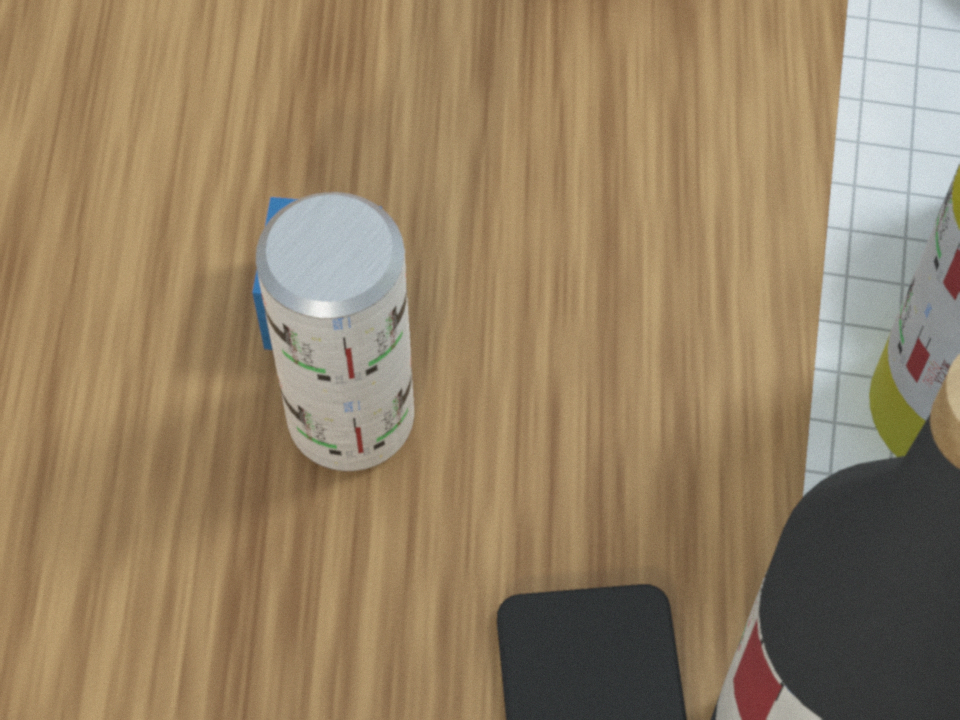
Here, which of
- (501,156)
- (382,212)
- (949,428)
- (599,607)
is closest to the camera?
(949,428)

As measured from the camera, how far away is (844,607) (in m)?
0.50

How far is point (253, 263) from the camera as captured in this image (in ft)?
2.61

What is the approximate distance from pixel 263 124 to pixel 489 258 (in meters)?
0.13

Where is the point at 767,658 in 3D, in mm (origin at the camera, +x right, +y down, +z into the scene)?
(88, 91, 551)

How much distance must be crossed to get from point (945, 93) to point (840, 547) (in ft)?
1.32

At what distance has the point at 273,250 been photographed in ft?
2.10

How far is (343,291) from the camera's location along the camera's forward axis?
0.63 metres

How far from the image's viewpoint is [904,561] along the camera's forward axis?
478mm

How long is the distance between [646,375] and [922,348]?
0.421ft

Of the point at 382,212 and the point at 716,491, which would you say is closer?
the point at 382,212

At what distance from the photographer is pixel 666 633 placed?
70.4cm

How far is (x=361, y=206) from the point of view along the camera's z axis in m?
0.65

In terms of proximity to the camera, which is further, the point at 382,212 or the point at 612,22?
the point at 612,22

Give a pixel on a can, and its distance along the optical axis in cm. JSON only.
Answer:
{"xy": [339, 327], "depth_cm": 63.7}

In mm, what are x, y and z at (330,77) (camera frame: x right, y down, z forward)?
(-70, -132, 844)

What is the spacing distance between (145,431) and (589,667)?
0.693 feet

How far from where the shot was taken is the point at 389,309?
647 millimetres
